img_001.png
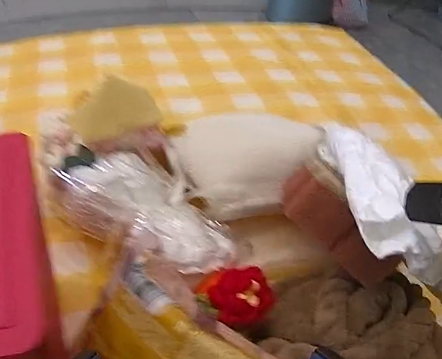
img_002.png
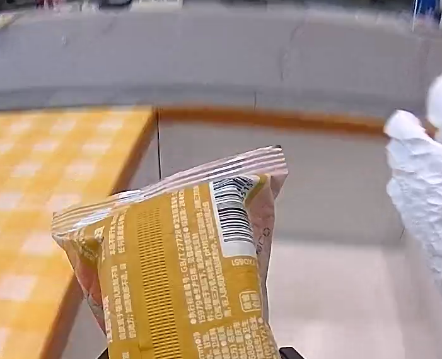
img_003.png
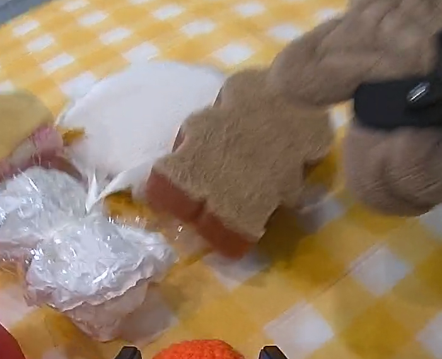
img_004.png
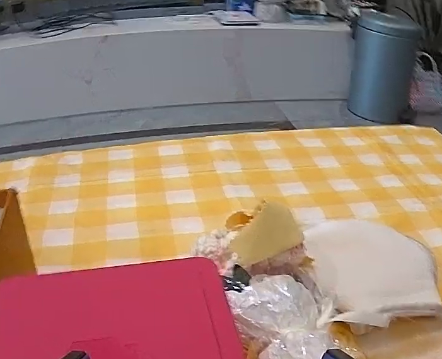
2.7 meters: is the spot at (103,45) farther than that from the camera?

No.

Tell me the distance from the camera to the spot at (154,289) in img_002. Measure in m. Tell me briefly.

0.125 meters or so.

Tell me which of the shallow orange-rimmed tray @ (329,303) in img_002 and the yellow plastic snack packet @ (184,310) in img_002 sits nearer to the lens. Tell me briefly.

The yellow plastic snack packet is the nearer one.

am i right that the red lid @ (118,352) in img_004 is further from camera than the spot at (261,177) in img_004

No.

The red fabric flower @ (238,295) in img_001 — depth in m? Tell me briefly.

0.244 meters from the camera.

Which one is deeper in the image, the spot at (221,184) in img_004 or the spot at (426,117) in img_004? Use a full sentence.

The spot at (426,117) in img_004 is the more distant one.

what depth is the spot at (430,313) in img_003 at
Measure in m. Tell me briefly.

The depth is 0.231 meters.

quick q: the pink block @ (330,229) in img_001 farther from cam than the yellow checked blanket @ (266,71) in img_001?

No.

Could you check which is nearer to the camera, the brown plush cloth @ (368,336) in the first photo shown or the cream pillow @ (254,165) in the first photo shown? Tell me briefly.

the brown plush cloth

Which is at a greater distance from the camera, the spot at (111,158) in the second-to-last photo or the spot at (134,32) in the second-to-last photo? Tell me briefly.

The spot at (134,32) in the second-to-last photo is deeper.

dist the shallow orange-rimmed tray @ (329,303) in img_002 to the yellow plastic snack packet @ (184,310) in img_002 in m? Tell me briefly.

0.234 meters

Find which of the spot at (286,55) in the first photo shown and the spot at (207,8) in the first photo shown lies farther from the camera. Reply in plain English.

The spot at (207,8) in the first photo shown, I'd say.

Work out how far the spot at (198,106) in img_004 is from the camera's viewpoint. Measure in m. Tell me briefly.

Roughly 1.781 meters.

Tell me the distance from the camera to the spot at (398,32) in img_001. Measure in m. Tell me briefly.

1.930 meters from the camera.

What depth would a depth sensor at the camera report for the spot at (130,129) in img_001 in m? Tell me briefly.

Roughly 0.310 meters.

